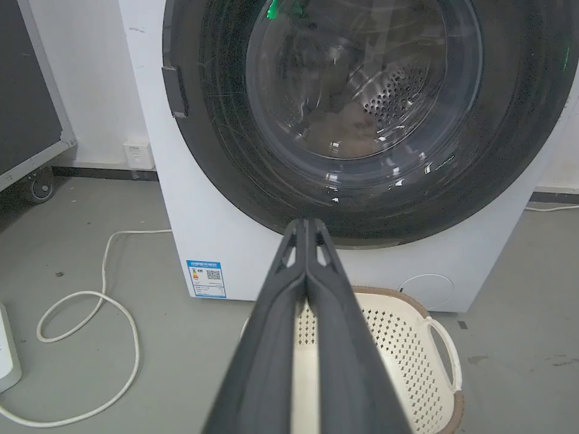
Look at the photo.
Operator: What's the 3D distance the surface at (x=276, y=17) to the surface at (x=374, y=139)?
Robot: Best guess: 21.5 centimeters.
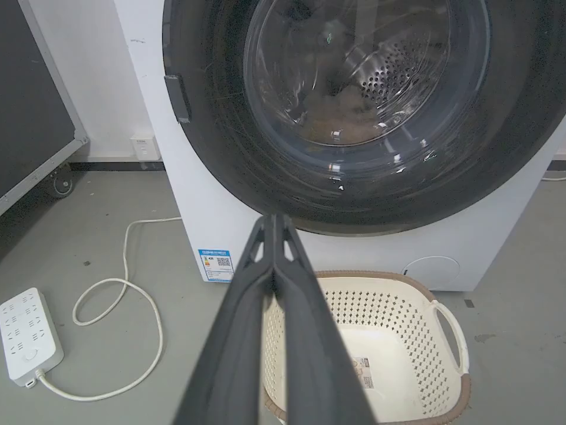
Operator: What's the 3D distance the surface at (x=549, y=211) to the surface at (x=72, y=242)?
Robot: Best guess: 146.2 centimeters.
